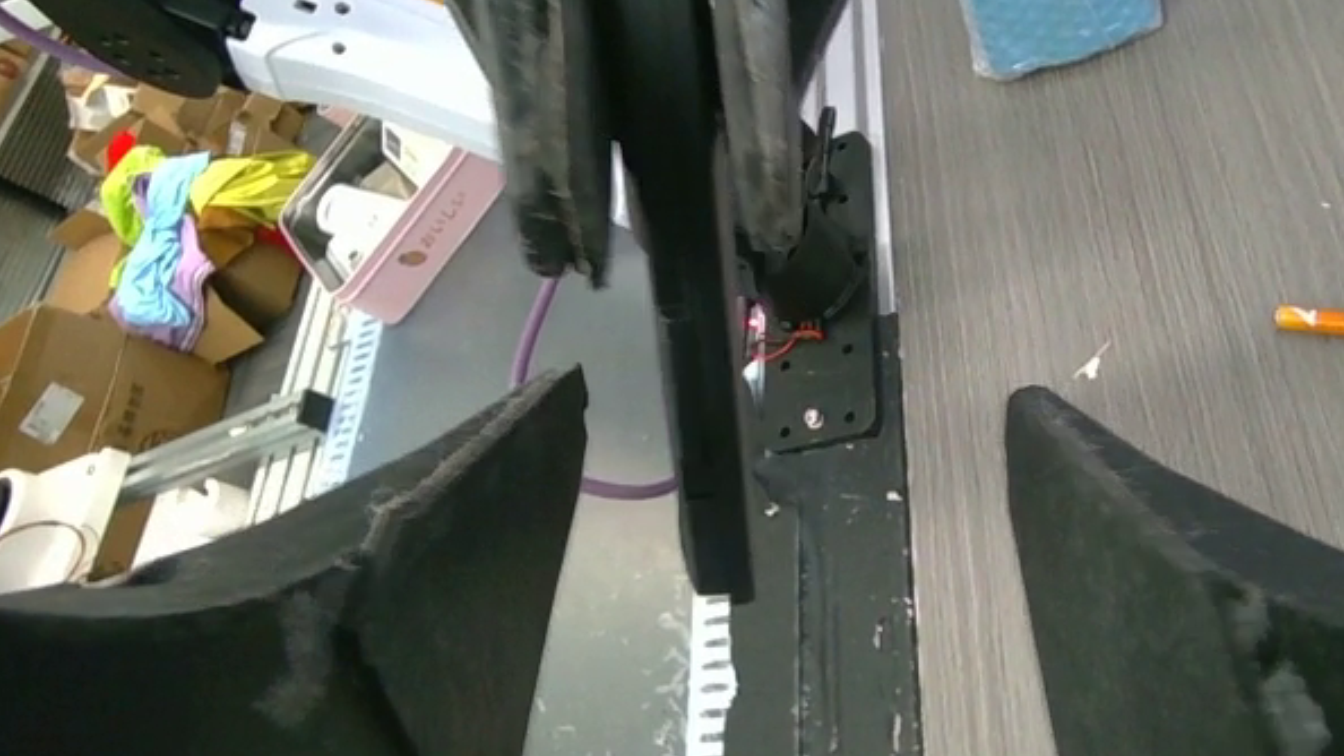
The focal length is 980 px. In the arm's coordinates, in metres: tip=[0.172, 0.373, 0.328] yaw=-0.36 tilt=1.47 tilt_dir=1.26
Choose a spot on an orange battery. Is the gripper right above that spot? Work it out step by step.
Orange battery: pixel (1308, 320)
Where the gripper would land: (1198, 709)
Error right in the picture ≈ 0.078 m
Error up in the picture ≈ 0.145 m
Picture right, in the arm's axes = (cos(yaw), sin(yaw)) = (cos(-0.36), sin(-0.36)) = (0.936, -0.352)
Picture up, in the arm's axes = (-sin(yaw), cos(yaw)) = (0.352, 0.936)
Move = error right × picture right + error up × picture up = 0.078 × (0.936, -0.352) + 0.145 × (0.352, 0.936) = (0.124, 0.108) m
Target = tip + move = (0.172, 0.373) + (0.124, 0.108) = (0.296, 0.481) m
Length of the move = √(0.124² + 0.108²) = 0.164 m
Lined up (within 0.02 m)? 0.164 ≥ 0.02, so no
